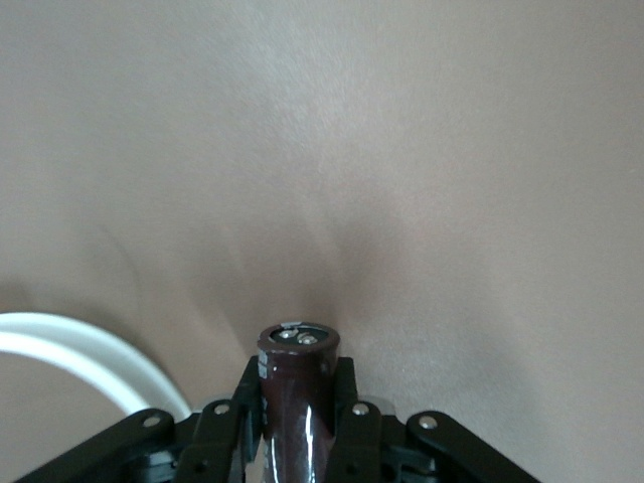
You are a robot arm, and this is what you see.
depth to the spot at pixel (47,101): 16.4cm
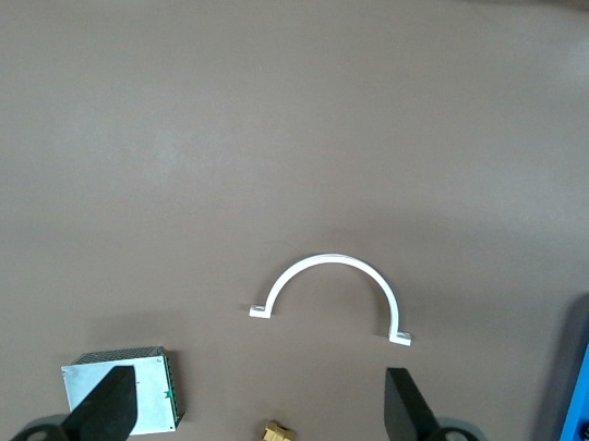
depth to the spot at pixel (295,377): 53.9cm
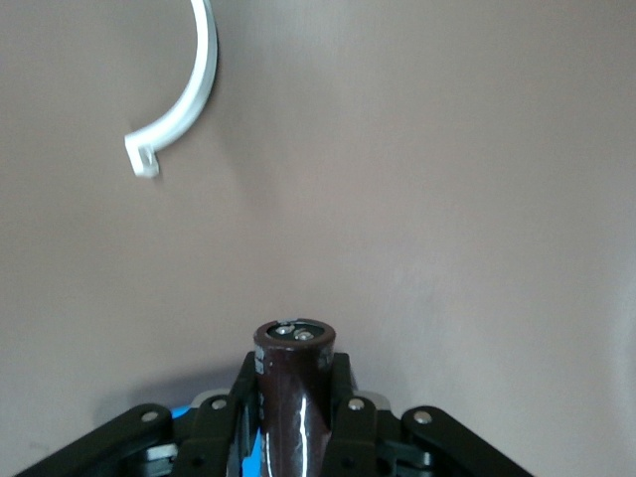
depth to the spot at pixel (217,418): 11.0cm
